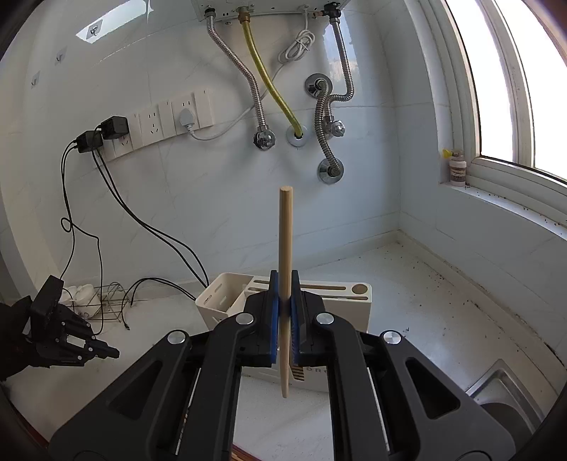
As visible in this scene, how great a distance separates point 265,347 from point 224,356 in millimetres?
15

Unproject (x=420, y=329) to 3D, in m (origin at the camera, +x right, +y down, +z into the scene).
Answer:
(0.257, 0.196, 0.309)

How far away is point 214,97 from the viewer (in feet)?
1.29

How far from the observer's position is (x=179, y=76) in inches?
14.15

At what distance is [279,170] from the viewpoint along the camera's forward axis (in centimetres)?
48.3

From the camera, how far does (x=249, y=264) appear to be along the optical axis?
556 mm

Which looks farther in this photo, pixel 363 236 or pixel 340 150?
pixel 363 236

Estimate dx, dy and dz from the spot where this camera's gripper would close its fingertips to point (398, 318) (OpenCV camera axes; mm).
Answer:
(226, 147, 222)

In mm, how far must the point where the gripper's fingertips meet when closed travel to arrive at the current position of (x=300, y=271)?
452

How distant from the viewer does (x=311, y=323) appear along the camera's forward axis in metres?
0.08

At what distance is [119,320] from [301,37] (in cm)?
84.1

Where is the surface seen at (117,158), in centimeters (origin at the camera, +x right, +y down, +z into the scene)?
(-39.5, -15.8, 39.6)

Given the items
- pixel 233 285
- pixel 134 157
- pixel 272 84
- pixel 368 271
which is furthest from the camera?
pixel 368 271

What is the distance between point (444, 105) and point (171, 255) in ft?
2.50

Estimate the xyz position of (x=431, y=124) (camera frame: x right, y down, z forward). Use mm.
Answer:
(336, -225, 364)

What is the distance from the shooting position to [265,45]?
366 mm

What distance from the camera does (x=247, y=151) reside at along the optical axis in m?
0.46

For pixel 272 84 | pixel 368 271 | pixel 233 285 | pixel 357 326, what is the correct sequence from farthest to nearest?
pixel 368 271, pixel 272 84, pixel 233 285, pixel 357 326

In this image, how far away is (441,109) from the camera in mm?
337

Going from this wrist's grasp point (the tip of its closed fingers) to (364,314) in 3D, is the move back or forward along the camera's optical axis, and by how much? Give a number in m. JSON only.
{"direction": "forward", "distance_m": 0.087}

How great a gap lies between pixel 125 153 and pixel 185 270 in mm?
337

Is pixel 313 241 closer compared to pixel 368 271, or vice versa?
pixel 368 271

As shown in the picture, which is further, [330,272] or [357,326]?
[330,272]

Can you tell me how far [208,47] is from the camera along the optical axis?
346 millimetres

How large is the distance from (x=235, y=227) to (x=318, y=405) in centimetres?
41.6

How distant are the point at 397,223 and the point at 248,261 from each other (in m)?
0.45

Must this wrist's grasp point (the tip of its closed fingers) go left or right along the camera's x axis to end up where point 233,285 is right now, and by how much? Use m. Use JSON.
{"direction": "left", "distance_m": 0.073}
